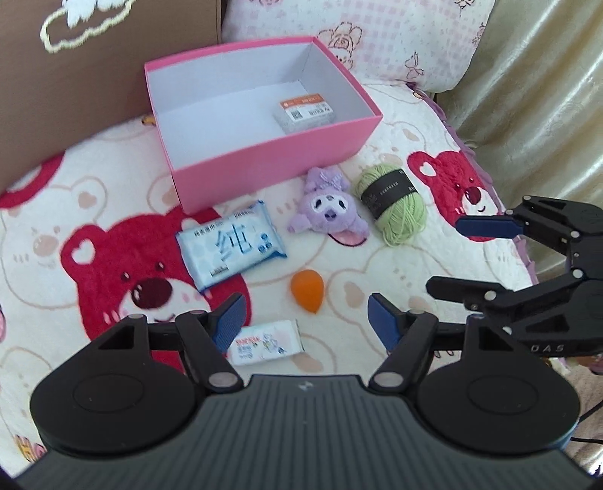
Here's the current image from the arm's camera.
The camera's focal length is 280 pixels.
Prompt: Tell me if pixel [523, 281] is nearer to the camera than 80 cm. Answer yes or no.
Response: yes

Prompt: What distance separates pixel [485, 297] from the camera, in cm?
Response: 13.8 cm

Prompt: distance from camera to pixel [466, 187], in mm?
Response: 493 mm

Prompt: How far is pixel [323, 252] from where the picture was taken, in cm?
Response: 38.2 cm

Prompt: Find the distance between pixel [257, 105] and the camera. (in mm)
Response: 447 mm

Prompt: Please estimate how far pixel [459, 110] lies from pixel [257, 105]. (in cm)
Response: 72.1 cm

